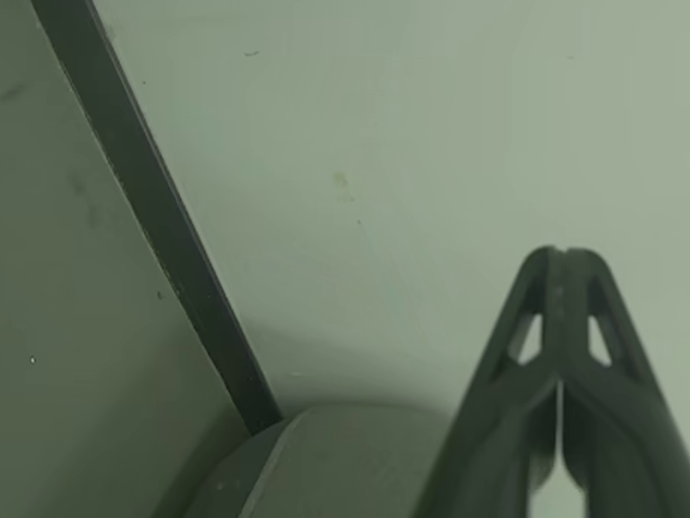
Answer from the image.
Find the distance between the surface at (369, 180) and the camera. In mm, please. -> 672 mm.
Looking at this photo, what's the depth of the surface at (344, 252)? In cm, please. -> 73.2 cm.
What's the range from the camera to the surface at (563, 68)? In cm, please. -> 54.2 cm.
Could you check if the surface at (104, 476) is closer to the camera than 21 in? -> No.
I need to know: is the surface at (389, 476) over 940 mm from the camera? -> No.
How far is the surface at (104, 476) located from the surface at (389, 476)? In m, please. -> 0.257 m.
